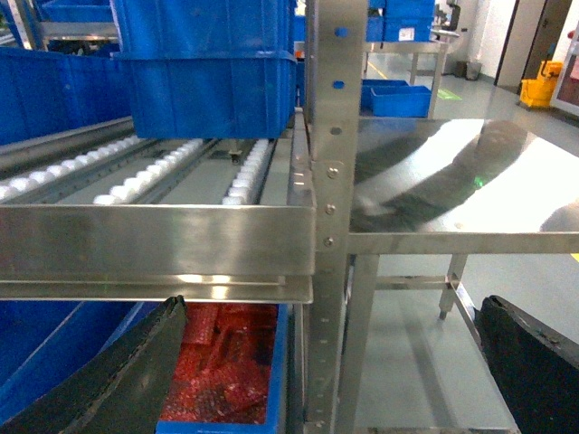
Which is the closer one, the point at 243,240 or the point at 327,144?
the point at 243,240

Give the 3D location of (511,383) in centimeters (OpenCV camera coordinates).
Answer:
(5.2, 3.9, 8.7)

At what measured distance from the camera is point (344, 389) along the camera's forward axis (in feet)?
2.36

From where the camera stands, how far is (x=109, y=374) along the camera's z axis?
2.69 inches

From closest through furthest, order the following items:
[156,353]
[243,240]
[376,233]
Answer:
[156,353]
[243,240]
[376,233]

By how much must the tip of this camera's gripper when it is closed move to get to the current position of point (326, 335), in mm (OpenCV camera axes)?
(40, 154, 475)

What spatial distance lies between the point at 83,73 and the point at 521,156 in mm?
996

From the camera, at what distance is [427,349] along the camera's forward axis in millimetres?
1291

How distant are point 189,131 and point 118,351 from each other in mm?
756

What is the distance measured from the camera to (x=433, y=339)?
1332mm

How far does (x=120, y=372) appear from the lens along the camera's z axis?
0.227 feet

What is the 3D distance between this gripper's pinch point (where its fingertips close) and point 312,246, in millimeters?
219

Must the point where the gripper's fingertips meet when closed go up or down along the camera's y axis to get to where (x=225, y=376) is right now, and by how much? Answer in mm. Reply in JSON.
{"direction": "down", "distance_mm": 281}

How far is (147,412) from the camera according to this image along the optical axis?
80 millimetres

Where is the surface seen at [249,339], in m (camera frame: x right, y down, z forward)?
(-0.110, 0.277, 0.873)

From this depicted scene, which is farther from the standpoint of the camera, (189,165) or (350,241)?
(189,165)

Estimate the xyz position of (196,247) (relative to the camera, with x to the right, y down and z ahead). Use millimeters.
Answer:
(-86, 20, 319)

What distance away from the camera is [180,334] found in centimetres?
9.9

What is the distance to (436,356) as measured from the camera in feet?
4.14

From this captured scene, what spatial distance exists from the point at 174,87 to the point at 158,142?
0.15 meters

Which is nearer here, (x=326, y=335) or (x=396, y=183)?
(x=326, y=335)

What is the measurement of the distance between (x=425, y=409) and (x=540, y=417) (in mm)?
1193

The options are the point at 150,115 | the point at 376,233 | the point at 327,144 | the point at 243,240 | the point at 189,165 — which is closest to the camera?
the point at 243,240

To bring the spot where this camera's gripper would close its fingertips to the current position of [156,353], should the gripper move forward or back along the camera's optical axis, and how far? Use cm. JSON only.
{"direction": "back", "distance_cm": 2.0}

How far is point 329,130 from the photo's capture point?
397mm

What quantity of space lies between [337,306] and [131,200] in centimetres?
31.9

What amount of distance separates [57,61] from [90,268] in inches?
24.77
